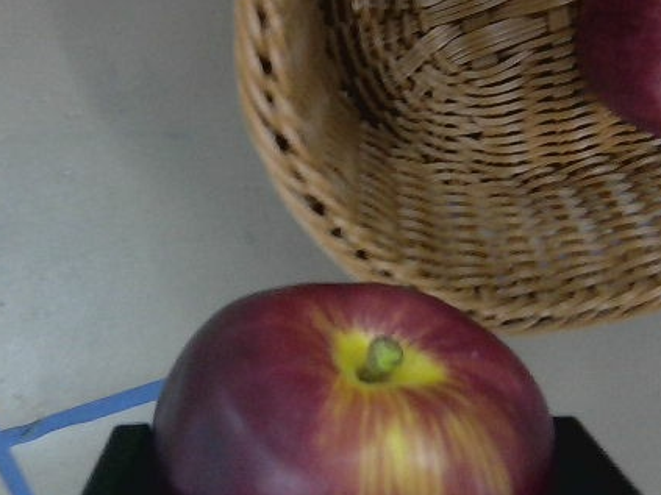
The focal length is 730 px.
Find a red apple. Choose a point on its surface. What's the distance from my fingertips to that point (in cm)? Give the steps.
Where the fingertips would meet: at (341, 445), depth ≈ 16.0 cm
Red apple: at (341, 419), depth ≈ 11.8 cm
Forward = object depth - fingertip depth = 11.8 - 16.0 = -4.2 cm
Right of the fingertips ≈ -0.3 cm
Down from the fingertips ≈ -1.9 cm
Total distance = sqrt(forward^2 + right^2 + down^2) = sqrt((-4.2)^2 + (-0.3)^2 + (-1.9)^2) = 4.6 cm
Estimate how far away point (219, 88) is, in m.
0.295
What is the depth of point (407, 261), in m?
0.263
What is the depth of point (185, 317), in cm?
32.9
